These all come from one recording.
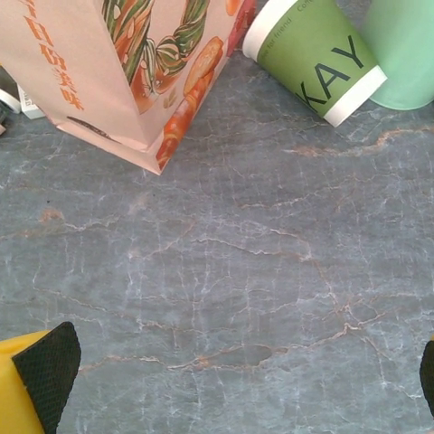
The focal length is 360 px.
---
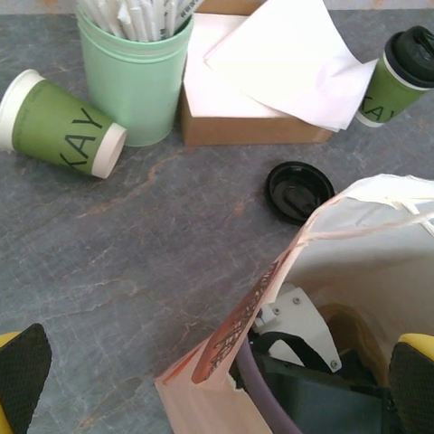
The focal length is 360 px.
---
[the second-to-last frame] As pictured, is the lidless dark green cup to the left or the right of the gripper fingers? Right.
